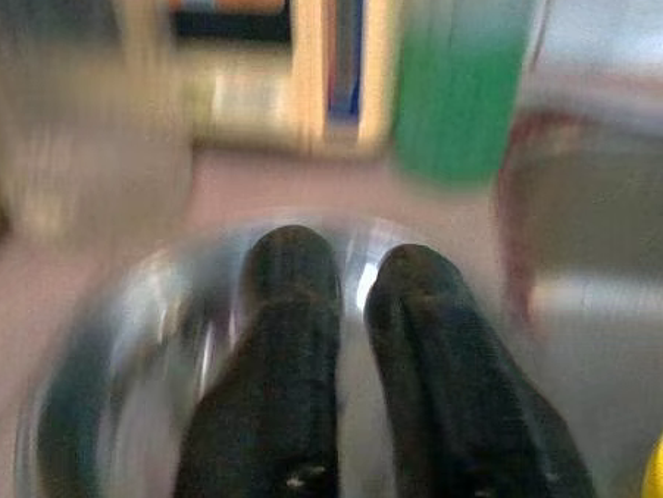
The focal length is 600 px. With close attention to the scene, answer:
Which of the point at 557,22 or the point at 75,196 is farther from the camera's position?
the point at 557,22

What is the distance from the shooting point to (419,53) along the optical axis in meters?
0.27

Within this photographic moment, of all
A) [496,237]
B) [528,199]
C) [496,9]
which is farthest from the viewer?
[528,199]

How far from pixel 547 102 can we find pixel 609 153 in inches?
2.04

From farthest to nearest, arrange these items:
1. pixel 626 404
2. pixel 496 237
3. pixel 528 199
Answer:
pixel 626 404 → pixel 528 199 → pixel 496 237

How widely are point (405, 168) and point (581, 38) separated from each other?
20.9cm

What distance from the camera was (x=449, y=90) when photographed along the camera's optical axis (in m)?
0.28

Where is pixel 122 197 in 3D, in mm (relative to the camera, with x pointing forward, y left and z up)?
(271, 97, 24)

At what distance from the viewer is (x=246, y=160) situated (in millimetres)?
333

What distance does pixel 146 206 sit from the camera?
0.28 metres

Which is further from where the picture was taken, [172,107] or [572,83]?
[572,83]

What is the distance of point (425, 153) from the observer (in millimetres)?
306

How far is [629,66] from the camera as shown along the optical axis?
433 millimetres

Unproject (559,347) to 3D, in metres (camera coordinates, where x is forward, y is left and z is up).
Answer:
(0.428, -0.162, -0.070)

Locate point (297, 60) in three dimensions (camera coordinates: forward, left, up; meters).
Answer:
(0.282, 0.017, 0.091)

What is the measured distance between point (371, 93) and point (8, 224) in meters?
0.18

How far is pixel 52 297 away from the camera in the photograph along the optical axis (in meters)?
0.26

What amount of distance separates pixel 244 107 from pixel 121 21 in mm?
81

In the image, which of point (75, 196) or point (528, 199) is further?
point (528, 199)

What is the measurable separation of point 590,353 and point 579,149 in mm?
150

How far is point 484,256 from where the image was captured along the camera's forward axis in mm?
283

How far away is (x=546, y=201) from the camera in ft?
1.24

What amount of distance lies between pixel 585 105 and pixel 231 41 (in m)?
0.24
